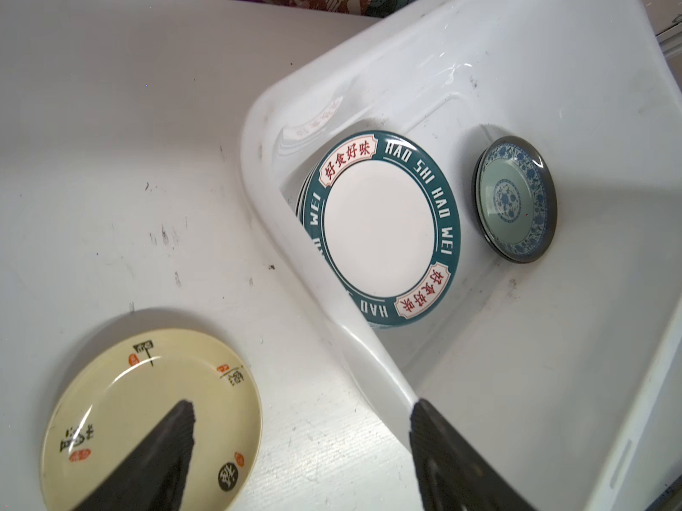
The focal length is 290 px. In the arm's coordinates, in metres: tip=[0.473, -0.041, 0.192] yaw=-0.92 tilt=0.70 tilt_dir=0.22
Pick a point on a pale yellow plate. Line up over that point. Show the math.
Pale yellow plate: at (168, 366)
Spot straight below the gripper: (233, 342)
Gap right in the image ≈ -0.052 m
Gap up in the image ≈ -0.016 m
Image right, in the arm's axes = (cos(yaw), sin(yaw)) = (cos(-0.92), sin(-0.92)) = (0.606, -0.796)
Image up, in the arm's axes = (-sin(yaw), cos(yaw)) = (0.796, 0.606)
Move = gap right × image right + gap up × image up = -0.052 × (0.606, -0.796) + (-0.016) × (0.796, 0.606) = (-0.044, 0.032) m
Target = tip + move = (0.473, -0.041) + (-0.044, 0.032) = (0.429, -0.009) m
Distance to move = √((-0.044)² + 0.032²) = 0.054 m
Lined up already (within 0.02 m)? 0.054 ≥ 0.02, so no
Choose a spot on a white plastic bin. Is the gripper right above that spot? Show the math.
White plastic bin: at (540, 354)
Spot straight below the gripper: (233, 342)
Gap right in the image ≈ 0.283 m
Gap up in the image ≈ -0.017 m
Image right, in the arm's axes = (cos(yaw), sin(yaw)) = (cos(-0.92), sin(-0.92)) = (0.606, -0.796)
Image up, in the arm's axes = (-sin(yaw), cos(yaw)) = (0.796, 0.606)
Move = gap right × image right + gap up × image up = 0.283 × (0.606, -0.796) + (-0.017) × (0.796, 0.606) = (0.158, -0.236) m
Target = tip + move = (0.473, -0.041) + (0.158, -0.236) = (0.631, -0.277) m
Distance to move = √(0.158² + (-0.236)²) = 0.284 m
Lined up (within 0.02 m)? 0.284 ≥ 0.02, so no
